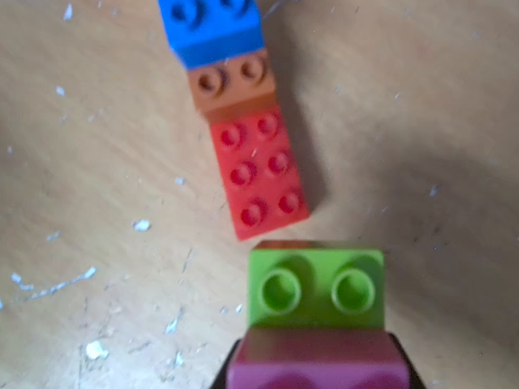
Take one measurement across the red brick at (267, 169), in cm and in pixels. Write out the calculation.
True size ~ 3.1 cm
Endpoints: (223, 182), (294, 162)
Size in pixels = sqrt((294 - 223)**2 + (182 - 162)**2) = 74 px
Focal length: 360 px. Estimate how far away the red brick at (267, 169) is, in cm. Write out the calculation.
Depth = focal length * true size / size in pixels = 360 * 3.1 / 74 = 15.1 cm
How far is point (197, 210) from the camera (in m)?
0.170
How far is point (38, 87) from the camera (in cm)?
17.6
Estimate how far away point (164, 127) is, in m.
0.176
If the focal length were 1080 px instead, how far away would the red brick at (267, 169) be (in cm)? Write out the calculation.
Depth = focal length * true size / size in pixels = 1080 * 3.1 / 74 = 45.2 cm
